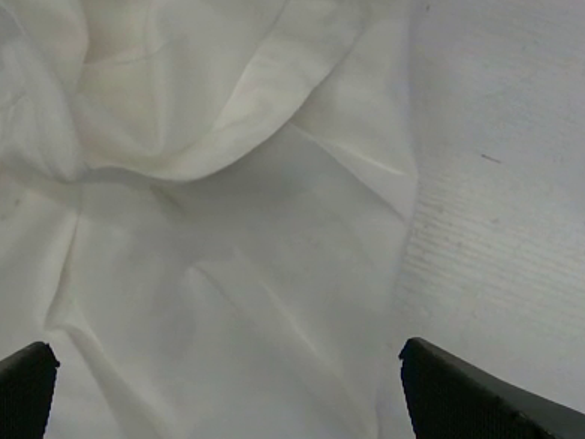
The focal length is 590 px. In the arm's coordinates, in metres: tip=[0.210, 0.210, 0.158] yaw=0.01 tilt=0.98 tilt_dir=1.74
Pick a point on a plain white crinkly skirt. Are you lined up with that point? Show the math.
Plain white crinkly skirt: at (183, 177)
Spot straight below the gripper: (299, 330)
Gap right in the image ≈ -0.032 m
Gap up in the image ≈ 0.058 m
Image right, in the arm's axes = (cos(yaw), sin(yaw)) = (cos(0.01), sin(0.01)) = (1.000, 0.010)
Image up, in the arm's axes = (-sin(yaw), cos(yaw)) = (-0.010, 1.000)
Move = gap right * image right + gap up * image up = -0.032 * (1.000, 0.010) + 0.058 * (-0.010, 1.000) = (-0.033, 0.058) m
Goal = tip + move = (0.210, 0.210) + (-0.033, 0.058) = (0.177, 0.268) m
Distance to move = sqrt((-0.033)^2 + 0.058^2) = 0.067 m
Lined up (within 0.02 m)? 0.067 >= 0.02, so no
